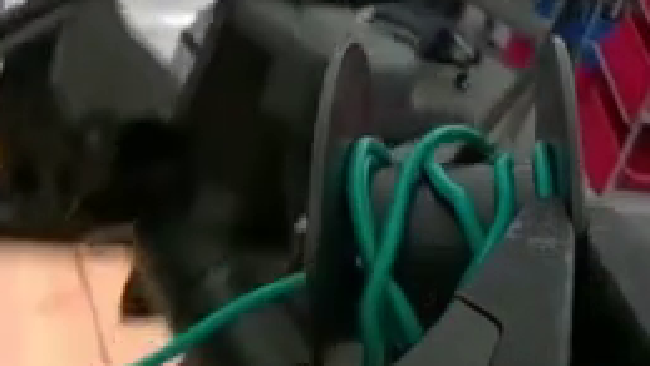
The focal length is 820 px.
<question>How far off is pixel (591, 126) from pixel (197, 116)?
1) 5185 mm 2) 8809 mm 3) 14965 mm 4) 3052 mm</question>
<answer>4)</answer>
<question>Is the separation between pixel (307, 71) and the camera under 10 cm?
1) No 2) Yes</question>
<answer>1)</answer>
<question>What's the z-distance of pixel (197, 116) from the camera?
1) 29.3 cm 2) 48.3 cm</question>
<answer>1)</answer>
